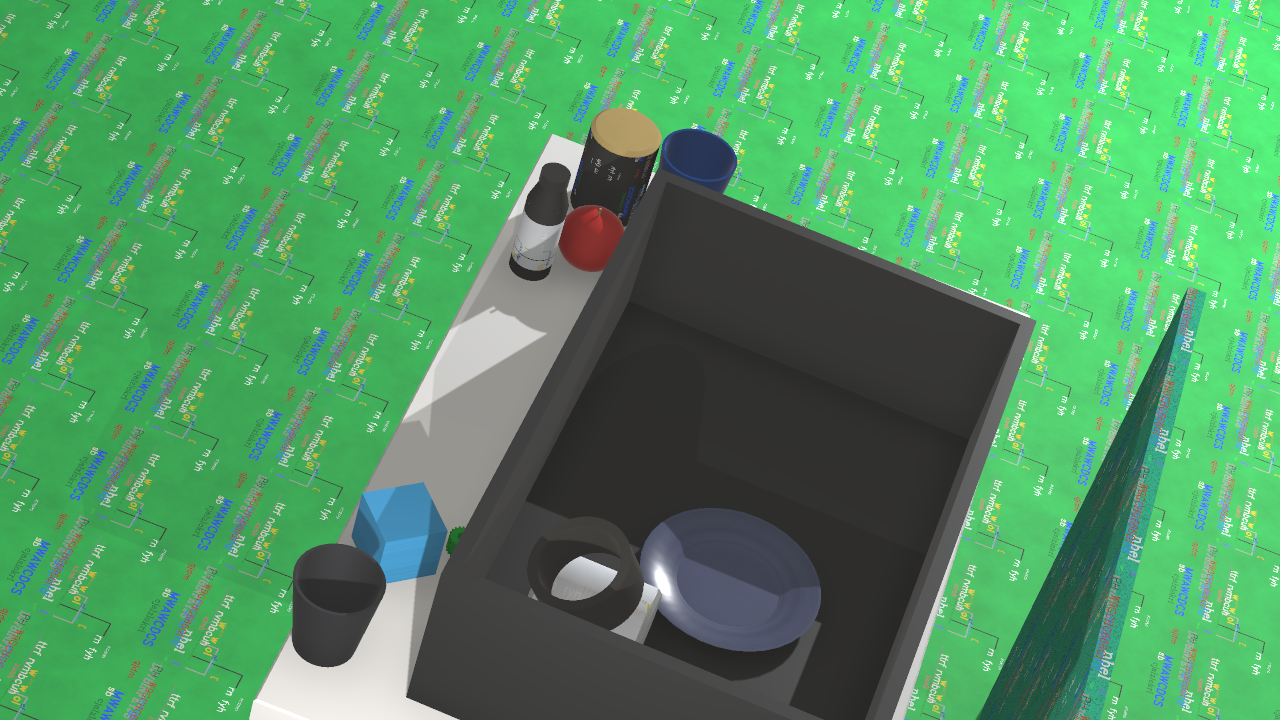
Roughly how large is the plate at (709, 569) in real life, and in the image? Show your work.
Physical span ≈ 17.5 cm
Opposite edges: (647, 538), (813, 621)
Apparent span = √((813 - 647)² + (621 - 538)²) = 186 px
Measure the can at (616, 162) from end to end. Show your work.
Physical span ≈ 10.4 cm
Opposite edges: (603, 206), (633, 110)
Apparent span = √((633 - 603)² + (206 - 110)²) = 101 px
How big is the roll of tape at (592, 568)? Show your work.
Physical span ≈ 10.3 cm
Opposite edges: (535, 545), (642, 589)
Apparent span = √((642 - 535)² + (589 - 545)²) = 116 px
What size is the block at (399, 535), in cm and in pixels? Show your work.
Physical span ≈ 8.5 cm
Opposite edges: (390, 488), (408, 579)
Apparent span = √((408 - 390)² + (579 - 488)²) = 93 px
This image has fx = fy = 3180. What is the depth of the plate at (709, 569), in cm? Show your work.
Distance from the camera = focal length · physical span / apparent span = 3180 · 17.5 / 186 = 299.2 cm
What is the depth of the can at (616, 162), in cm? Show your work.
Distance from the camera = focal length · physical span / apparent span = 3180 · 10.4 / 101 = 327.4 cm
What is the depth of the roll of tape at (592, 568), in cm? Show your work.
Distance from the camera = focal length · physical span / apparent span = 3180 · 10.3 / 116 = 282.4 cm
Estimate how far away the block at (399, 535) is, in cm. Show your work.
Distance from the camera = focal length · physical span / apparent span = 3180 · 8.5 / 93 = 290.6 cm
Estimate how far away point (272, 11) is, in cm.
437.3
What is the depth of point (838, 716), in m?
2.907
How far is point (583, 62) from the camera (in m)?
4.450
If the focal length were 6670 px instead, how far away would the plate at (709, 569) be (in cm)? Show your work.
Distance from the camera = focal length · physical span / apparent span = 6670 · 17.5 / 186 = 627.6 cm
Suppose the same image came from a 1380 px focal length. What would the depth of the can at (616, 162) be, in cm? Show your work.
Distance from the camera = focal length · physical span / apparent span = 1380 · 10.4 / 101 = 142.1 cm
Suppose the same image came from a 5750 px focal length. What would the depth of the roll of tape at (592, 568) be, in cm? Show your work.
Distance from the camera = focal length · physical span / apparent span = 5750 · 10.3 / 116 = 510.6 cm
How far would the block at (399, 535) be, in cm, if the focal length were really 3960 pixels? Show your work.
Distance from the camera = focal length · physical span / apparent span = 3960 · 8.5 / 93 = 361.9 cm
